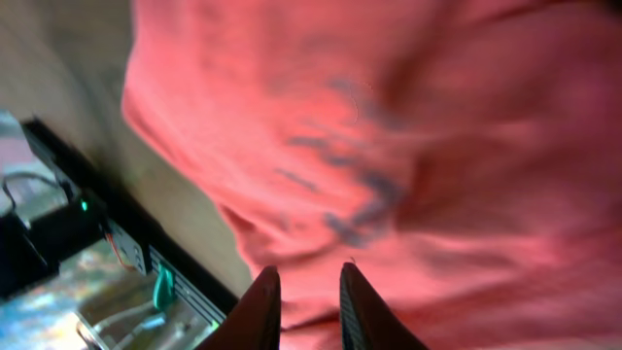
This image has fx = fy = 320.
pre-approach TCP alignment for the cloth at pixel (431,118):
5cm to the right, 4cm up
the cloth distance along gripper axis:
5cm
